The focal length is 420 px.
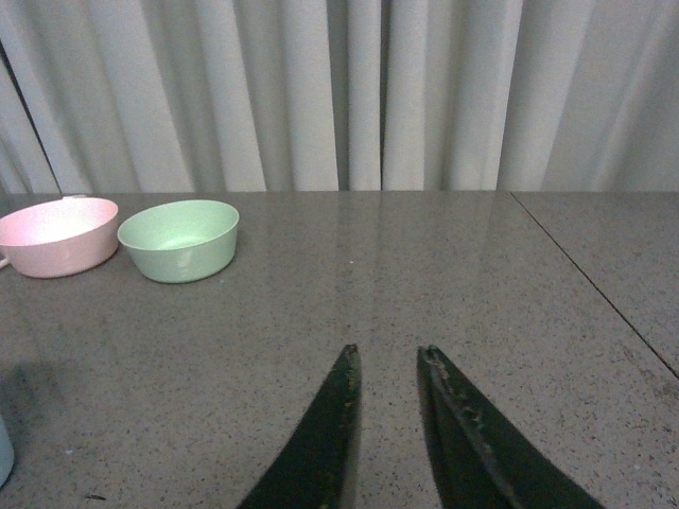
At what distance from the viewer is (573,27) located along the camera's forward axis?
52.4 cm

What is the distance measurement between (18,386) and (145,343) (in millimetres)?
88

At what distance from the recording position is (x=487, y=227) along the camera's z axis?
0.53 metres

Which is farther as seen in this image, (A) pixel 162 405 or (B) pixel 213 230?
(B) pixel 213 230

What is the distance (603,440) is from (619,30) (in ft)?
1.74

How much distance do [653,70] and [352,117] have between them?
1.347ft

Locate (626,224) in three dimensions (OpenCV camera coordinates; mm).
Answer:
(362, -45, 529)

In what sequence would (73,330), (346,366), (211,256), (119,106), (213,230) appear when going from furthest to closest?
(119,106) > (213,230) > (211,256) > (73,330) > (346,366)

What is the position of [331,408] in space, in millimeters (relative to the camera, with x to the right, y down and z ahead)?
(-1, 26, 74)

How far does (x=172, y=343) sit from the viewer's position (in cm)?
34.3

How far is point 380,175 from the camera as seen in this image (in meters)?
0.64

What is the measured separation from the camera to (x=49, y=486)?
0.24m

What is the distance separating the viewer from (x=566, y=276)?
1.392ft

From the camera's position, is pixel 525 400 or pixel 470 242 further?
pixel 470 242

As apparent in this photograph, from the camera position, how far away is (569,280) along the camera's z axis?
41.6 cm

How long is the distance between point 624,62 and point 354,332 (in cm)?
53.4

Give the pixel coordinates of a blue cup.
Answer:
[5,452]

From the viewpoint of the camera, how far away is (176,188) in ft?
2.14
